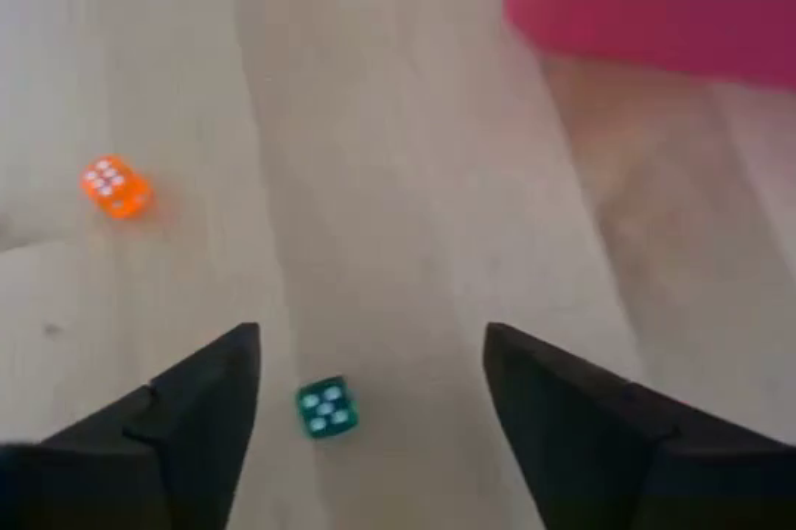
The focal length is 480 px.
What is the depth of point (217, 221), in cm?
14.6
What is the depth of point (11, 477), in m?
0.035
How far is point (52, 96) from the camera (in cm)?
16.1
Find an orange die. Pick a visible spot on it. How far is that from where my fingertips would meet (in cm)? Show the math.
Where the fingertips would meet: at (380, 345), depth: about 10.9 cm
Orange die: at (118, 190), depth: about 13.8 cm
Forward = object depth - fingertip depth = 13.8 - 10.9 = 2.9 cm
Right of the fingertips: about -7.3 cm
Down from the fingertips: about -4.0 cm
Straight-line distance = sqrt(forward^2 + right^2 + down^2) = sqrt(2.9^2 + (-7.3)^2 + (-4.0)^2) = 8.8 cm
